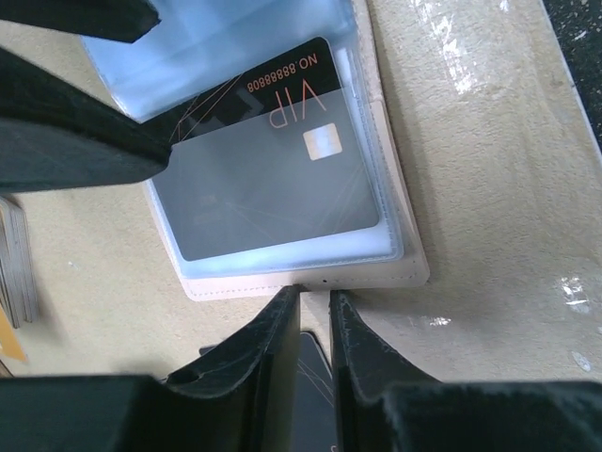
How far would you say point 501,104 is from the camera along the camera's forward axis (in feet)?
0.332

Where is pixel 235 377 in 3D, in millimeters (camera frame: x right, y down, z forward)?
(-11, 27, 72)

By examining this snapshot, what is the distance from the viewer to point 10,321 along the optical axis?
0.788 feet

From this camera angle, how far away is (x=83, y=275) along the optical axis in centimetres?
22.7

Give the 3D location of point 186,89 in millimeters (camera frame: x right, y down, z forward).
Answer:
(-38, -45, 137)

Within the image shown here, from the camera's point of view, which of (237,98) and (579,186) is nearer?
(579,186)

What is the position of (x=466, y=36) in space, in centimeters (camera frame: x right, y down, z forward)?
(4.2, -4.8, 10.0)

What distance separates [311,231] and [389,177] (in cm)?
3.2

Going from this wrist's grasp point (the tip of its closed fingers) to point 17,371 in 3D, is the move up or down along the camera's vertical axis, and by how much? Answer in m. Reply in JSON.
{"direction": "down", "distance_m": 0.085}

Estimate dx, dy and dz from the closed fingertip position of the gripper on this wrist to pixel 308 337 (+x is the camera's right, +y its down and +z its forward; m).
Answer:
(-0.001, 0.020, 0.015)

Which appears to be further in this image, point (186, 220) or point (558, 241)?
point (186, 220)

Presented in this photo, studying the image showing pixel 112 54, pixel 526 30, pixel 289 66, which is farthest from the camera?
pixel 112 54

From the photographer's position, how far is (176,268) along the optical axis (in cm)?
17.7

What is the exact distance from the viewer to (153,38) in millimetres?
138

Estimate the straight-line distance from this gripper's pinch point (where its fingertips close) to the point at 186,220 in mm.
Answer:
57

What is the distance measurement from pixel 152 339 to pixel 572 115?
0.691 feet

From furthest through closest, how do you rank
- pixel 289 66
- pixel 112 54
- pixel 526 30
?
pixel 112 54, pixel 289 66, pixel 526 30

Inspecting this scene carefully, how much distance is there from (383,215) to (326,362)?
74mm

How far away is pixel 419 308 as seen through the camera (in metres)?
0.136

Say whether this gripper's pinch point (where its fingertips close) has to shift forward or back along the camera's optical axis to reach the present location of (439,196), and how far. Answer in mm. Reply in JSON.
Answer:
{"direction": "back", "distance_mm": 30}

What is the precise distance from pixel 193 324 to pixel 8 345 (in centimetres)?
13.1

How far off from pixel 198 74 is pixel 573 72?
10.7cm

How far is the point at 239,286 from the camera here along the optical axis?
165mm

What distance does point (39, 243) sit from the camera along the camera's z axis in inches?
9.26

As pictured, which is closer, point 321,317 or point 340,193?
point 340,193

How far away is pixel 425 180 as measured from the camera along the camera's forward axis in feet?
0.389

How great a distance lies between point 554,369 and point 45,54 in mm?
225
